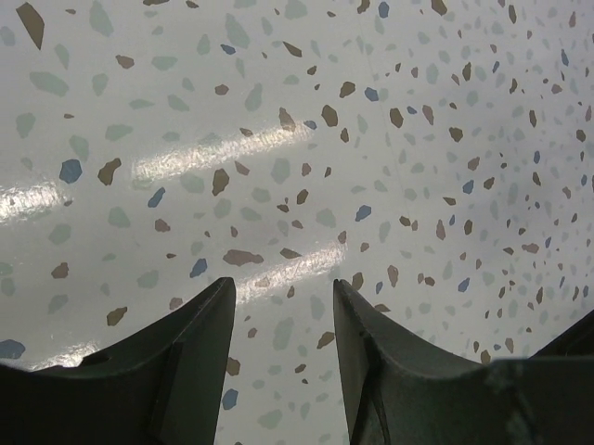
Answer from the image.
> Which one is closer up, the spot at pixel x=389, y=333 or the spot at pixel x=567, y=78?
The spot at pixel x=389, y=333
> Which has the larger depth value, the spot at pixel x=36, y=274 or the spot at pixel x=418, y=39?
The spot at pixel x=418, y=39
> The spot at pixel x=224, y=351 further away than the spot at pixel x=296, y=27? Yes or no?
No
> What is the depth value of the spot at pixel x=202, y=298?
Around 4.5 inches
